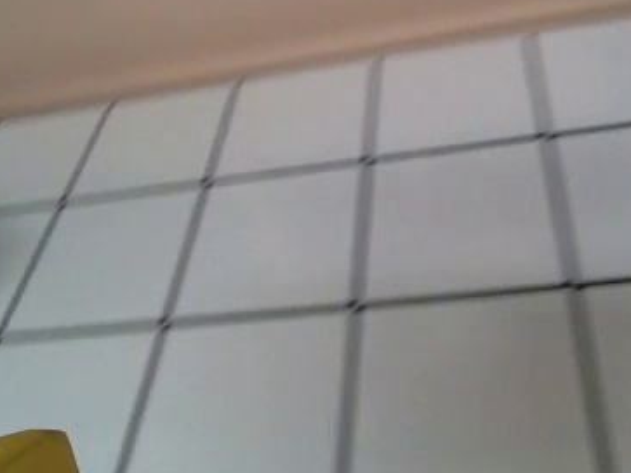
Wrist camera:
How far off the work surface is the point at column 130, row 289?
0.0 centimeters
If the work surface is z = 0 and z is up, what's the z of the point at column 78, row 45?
3.1 centimeters
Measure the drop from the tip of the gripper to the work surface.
17.0 centimeters
